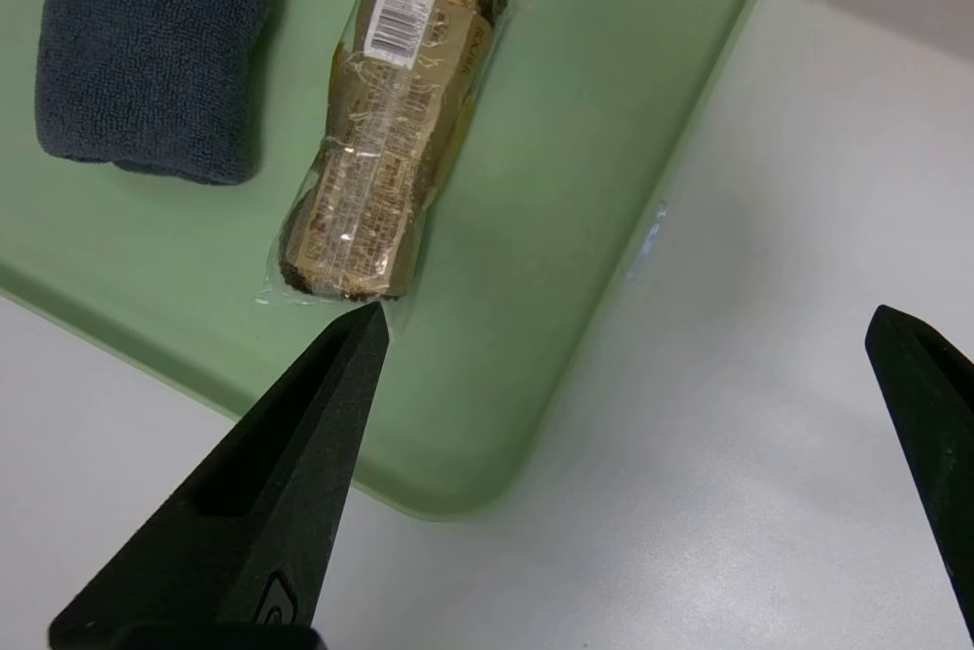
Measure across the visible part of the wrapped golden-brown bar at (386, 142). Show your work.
Actual size ≈ 4.3 cm
Opposite edges: (325, 122), (454, 164)
Size in pixels = √((454 - 325)² + (164 - 122)²) = 136 px
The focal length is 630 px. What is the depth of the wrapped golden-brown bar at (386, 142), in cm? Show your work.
Depth = focal length · actual size / size in pixels = 630 · 4.3 / 136 = 19.9 cm
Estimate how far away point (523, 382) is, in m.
0.23
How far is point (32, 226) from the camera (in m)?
0.25
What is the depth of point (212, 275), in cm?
24.4
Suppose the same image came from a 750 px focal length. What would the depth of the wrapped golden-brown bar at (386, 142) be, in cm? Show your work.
Depth = focal length · actual size / size in pixels = 750 · 4.3 / 136 = 23.7 cm
